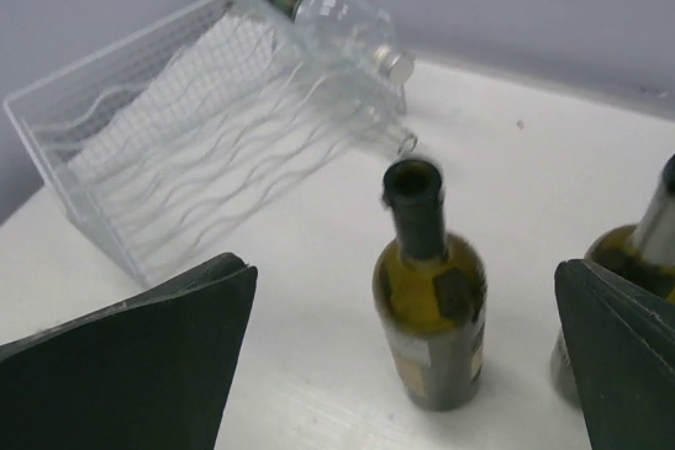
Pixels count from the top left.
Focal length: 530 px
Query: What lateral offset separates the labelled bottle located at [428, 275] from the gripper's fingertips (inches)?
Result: Measured sideways from the fingers, the position of the labelled bottle located at [428, 275] is 0.5 in right.
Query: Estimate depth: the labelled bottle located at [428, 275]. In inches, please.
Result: The camera is separated from the labelled bottle located at [428, 275] by 12.2 in.
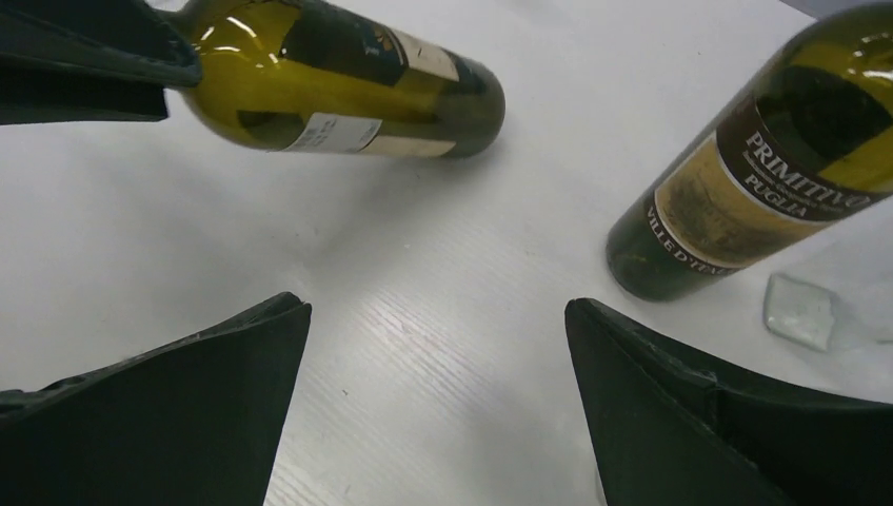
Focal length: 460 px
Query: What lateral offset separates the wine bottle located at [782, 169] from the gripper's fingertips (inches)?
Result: Measured sideways from the fingers, the position of the wine bottle located at [782, 169] is 5.5 in right.
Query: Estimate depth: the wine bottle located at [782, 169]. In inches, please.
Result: The camera is separated from the wine bottle located at [782, 169] by 7.1 in.
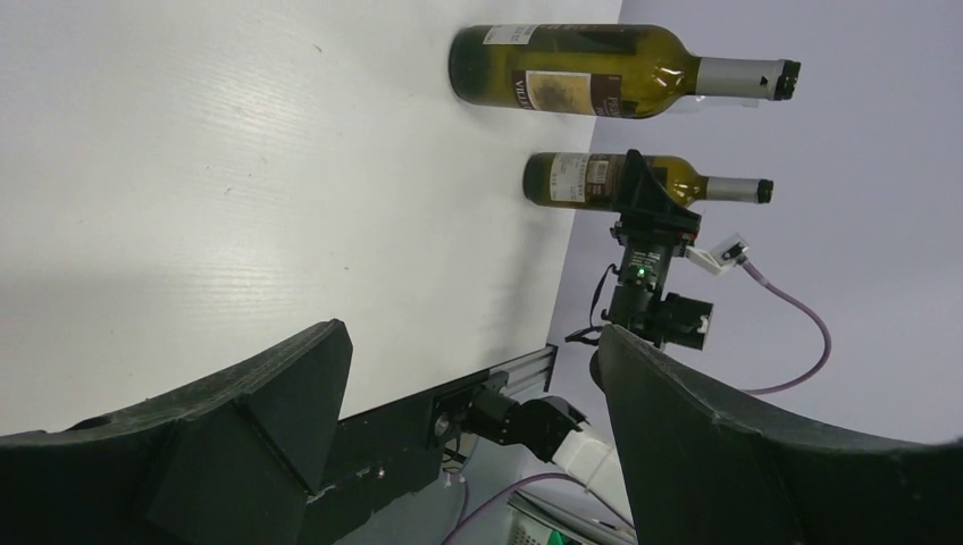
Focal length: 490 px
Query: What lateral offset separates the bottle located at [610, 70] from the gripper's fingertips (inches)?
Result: Measured sideways from the fingers, the position of the bottle located at [610, 70] is 3.9 in right.
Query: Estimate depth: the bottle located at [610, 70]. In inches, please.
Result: The camera is separated from the bottle located at [610, 70] by 15.6 in.
